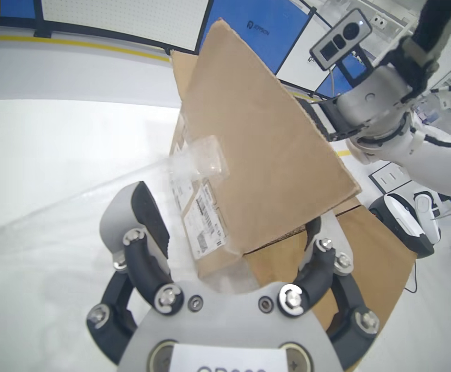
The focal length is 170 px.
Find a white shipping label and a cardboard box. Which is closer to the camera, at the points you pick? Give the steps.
White shipping label: pixel (202, 224), depth ≈ 22.9 cm
Cardboard box: pixel (285, 177), depth ≈ 11.1 cm
Compare the depths: 11.1 < 22.9
Closer to the camera: cardboard box
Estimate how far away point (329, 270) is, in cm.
7.3
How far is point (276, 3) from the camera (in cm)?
184.1
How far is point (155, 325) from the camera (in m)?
0.052
